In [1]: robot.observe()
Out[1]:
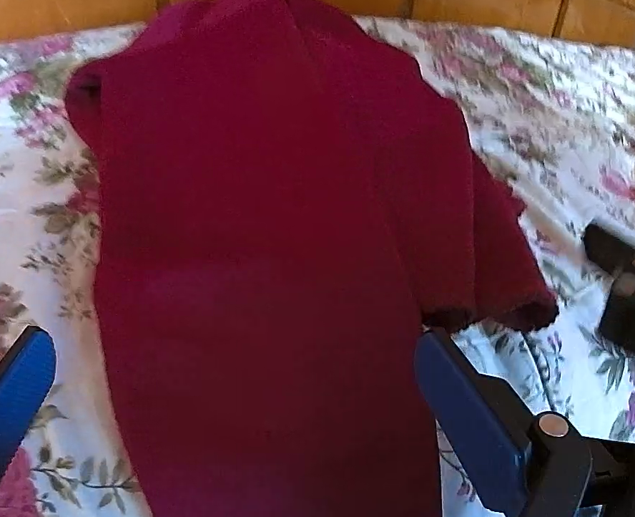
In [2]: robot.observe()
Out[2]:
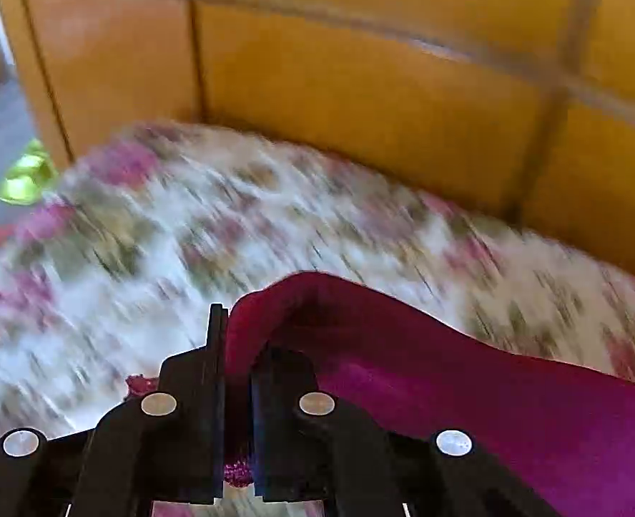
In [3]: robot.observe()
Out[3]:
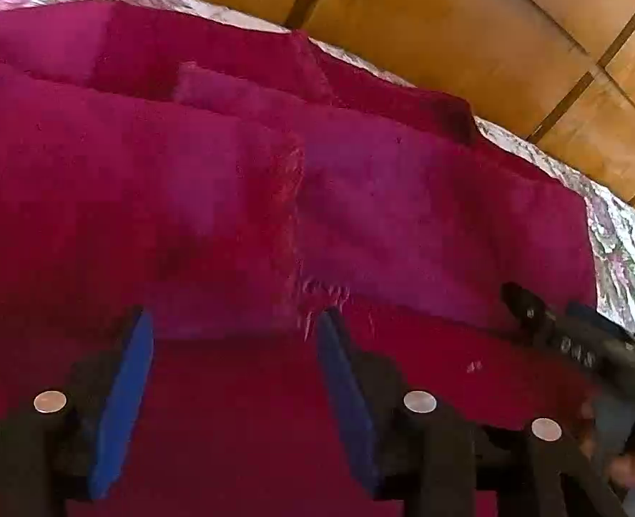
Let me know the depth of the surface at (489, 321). 0.240 m, roughly.
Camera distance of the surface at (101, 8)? Maybe 0.189 m.
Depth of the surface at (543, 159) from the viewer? The surface at (543, 159) sits about 0.465 m away.
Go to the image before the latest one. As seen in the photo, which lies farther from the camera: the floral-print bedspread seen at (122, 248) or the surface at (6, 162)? It's the surface at (6, 162).
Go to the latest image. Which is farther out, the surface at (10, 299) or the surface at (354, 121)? The surface at (354, 121) is deeper.
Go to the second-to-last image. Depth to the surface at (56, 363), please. Roughly 0.259 m from the viewpoint.
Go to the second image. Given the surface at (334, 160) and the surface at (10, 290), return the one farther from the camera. My answer is the surface at (334, 160).
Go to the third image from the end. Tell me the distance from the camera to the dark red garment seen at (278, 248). Roughly 0.173 m.
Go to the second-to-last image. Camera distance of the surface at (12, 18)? Roughly 0.568 m from the viewpoint.
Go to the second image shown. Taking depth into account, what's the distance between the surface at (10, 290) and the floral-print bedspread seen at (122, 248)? It comes to 0.097 m.
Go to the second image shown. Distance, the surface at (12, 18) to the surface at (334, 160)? Just about 0.662 m.
